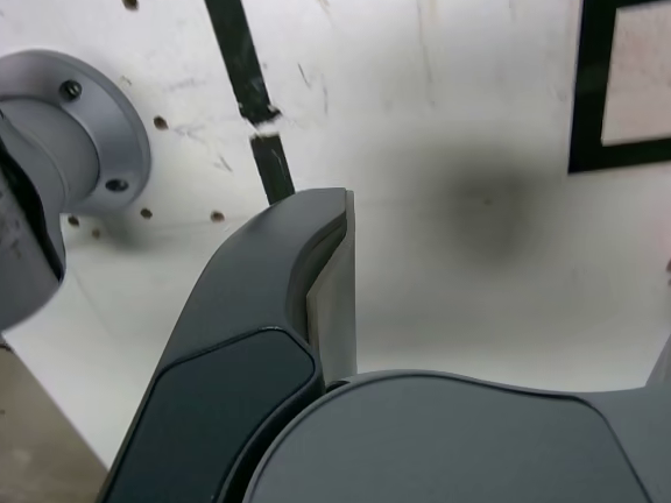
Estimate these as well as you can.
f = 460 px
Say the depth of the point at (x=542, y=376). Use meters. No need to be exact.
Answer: 0.37
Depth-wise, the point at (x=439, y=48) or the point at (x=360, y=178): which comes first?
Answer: point at (x=439, y=48)
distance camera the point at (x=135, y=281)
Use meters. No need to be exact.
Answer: 0.35
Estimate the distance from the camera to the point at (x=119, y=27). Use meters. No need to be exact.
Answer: 0.25
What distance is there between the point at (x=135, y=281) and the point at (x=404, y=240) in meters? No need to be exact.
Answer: 0.21
